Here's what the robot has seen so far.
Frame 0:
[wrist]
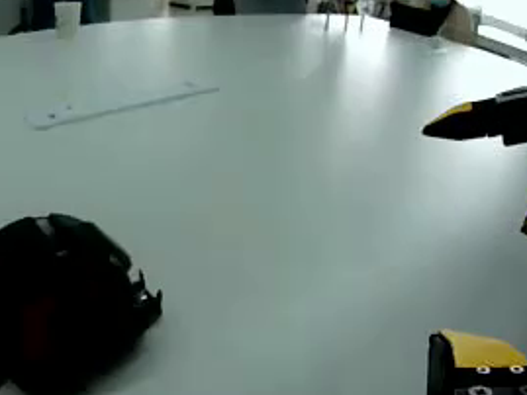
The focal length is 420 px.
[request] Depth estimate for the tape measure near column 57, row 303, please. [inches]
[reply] approximately 6.5 inches
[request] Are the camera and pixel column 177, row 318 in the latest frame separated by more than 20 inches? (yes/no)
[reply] no
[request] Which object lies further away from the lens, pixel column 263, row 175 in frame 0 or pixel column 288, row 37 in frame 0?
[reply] pixel column 288, row 37 in frame 0
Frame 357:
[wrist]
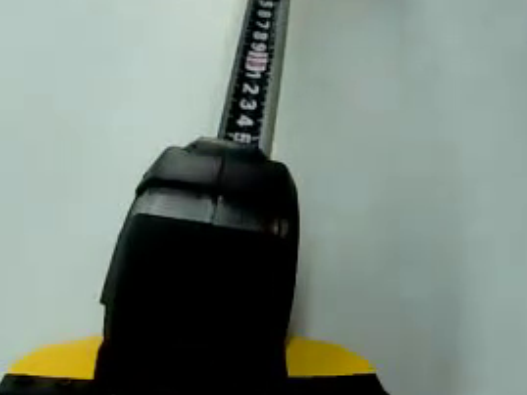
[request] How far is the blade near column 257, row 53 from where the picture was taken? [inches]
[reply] approximately 8.8 inches
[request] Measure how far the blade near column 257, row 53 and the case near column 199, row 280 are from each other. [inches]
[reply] approximately 6.7 inches
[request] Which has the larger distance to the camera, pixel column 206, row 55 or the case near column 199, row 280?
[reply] pixel column 206, row 55
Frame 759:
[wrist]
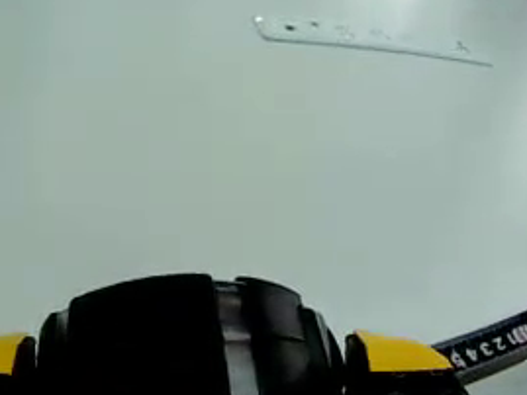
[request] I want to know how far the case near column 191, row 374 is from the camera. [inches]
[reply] approximately 2.9 inches
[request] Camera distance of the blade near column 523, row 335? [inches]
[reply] approximately 7.5 inches
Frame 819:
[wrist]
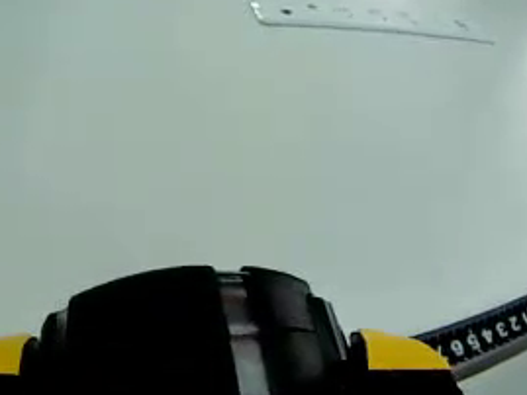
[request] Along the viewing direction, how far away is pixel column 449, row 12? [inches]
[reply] approximately 18.4 inches
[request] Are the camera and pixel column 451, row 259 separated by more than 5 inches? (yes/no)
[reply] yes
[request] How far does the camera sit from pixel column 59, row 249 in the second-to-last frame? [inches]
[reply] approximately 7.4 inches
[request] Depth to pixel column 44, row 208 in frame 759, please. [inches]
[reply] approximately 7.9 inches
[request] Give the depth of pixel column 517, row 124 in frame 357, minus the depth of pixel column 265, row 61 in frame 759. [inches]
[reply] -3.8 inches
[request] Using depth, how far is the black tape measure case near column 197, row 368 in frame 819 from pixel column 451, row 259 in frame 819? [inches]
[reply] approximately 7.2 inches
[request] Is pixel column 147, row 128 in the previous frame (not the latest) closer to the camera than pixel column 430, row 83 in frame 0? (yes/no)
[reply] yes
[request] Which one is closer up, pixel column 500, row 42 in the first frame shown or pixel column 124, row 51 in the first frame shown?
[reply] pixel column 124, row 51 in the first frame shown
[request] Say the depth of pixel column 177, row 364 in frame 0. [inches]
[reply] approximately 8.9 inches
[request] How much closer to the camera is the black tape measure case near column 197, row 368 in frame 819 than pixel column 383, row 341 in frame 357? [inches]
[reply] 4.0 inches
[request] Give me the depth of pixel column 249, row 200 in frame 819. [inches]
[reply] approximately 8.7 inches
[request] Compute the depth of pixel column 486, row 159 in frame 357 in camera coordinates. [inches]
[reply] approximately 8.8 inches
